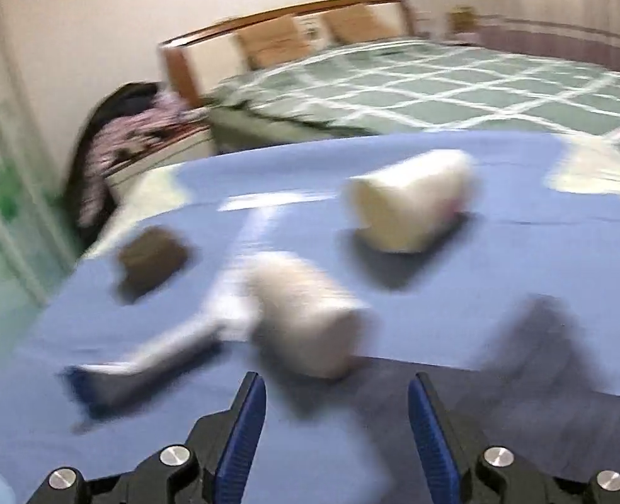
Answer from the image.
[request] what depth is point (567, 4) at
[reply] Roughly 1.953 meters from the viewpoint.
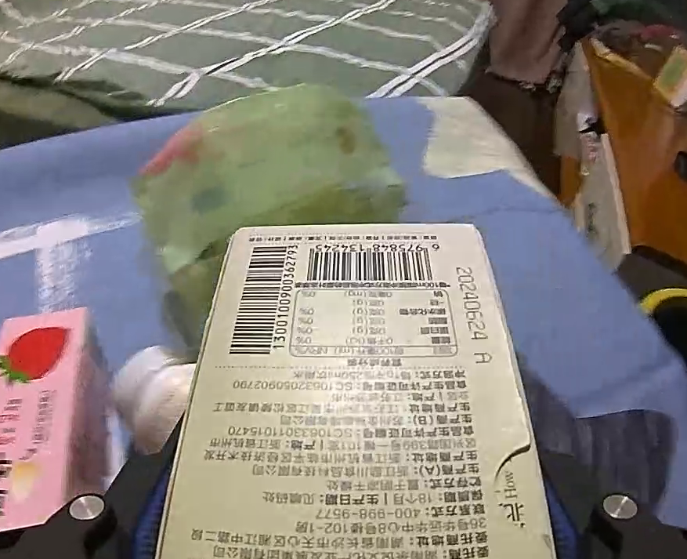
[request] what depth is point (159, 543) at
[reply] Roughly 0.072 meters from the viewpoint.
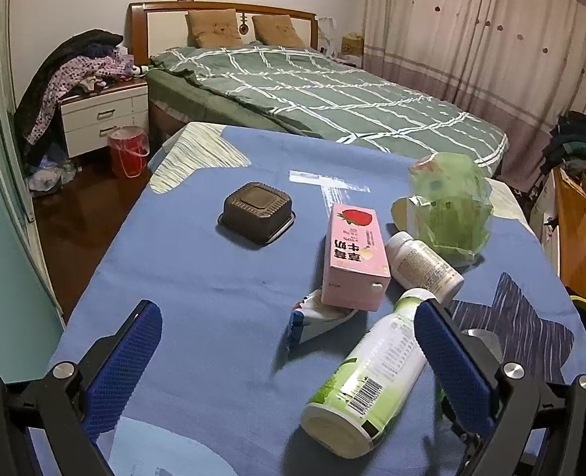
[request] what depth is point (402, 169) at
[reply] Roughly 0.485 meters from the viewpoint.
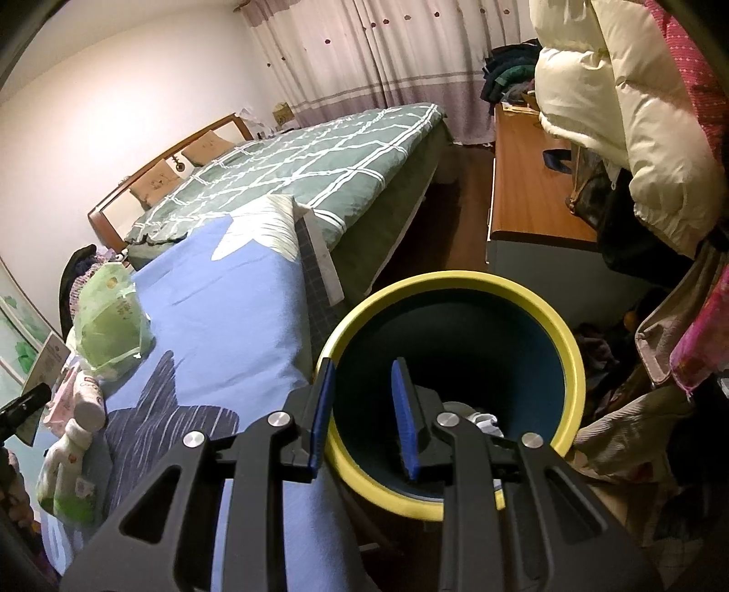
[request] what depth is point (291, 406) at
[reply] Roughly 0.089 meters from the viewpoint.
